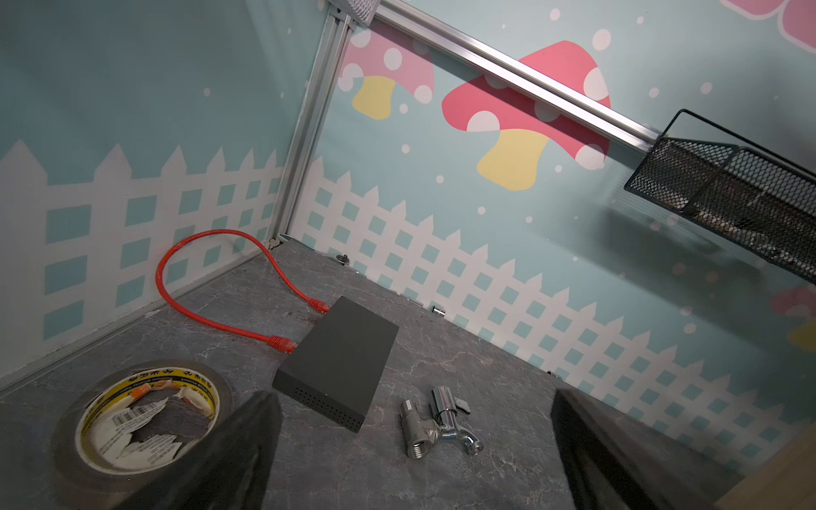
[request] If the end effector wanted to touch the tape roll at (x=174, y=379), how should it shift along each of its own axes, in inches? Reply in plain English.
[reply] Using the gripper's own axes, the move from the fingertips to the tape roll at (x=174, y=379) is 8.1 inches to the left, 4.7 inches down and 4.3 inches forward.
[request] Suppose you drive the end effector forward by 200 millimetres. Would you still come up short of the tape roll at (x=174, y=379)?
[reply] no
